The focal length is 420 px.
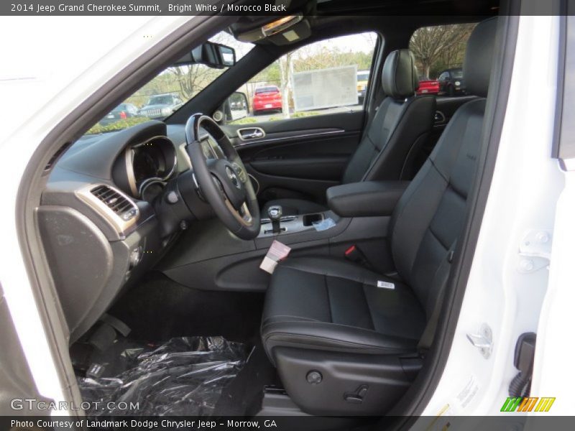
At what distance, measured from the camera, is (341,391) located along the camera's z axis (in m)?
1.18

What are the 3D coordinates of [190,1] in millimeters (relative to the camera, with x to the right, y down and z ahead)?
(-183, -404, 788)

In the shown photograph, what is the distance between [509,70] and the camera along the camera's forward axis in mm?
748

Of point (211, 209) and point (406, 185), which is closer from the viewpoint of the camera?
point (211, 209)

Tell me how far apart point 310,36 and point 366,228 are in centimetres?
148

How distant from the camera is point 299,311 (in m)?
1.30

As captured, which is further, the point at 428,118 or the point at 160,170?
the point at 428,118

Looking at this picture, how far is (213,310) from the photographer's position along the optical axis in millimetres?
1891

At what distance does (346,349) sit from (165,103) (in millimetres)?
1792

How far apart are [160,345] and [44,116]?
1.21 meters

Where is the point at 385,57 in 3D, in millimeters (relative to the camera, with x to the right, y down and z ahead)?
(649, -1049, 2771)

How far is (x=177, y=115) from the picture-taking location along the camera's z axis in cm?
259

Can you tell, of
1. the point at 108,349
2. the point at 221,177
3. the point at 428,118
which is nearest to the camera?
the point at 221,177

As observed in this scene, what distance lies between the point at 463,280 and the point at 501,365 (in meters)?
0.17

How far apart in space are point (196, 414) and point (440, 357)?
3.09 ft

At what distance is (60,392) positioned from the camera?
96 centimetres

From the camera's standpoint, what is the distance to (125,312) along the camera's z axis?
5.80 ft

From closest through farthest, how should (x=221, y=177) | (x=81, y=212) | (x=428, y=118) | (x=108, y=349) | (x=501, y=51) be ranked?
(x=501, y=51), (x=81, y=212), (x=221, y=177), (x=108, y=349), (x=428, y=118)

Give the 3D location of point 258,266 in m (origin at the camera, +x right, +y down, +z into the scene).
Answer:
(-0.12, 0.22, 1.78)

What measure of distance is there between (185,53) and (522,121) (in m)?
0.67

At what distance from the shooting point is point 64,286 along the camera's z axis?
1.05m

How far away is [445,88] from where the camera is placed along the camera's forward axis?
2.81 metres

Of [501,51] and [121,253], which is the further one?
[121,253]
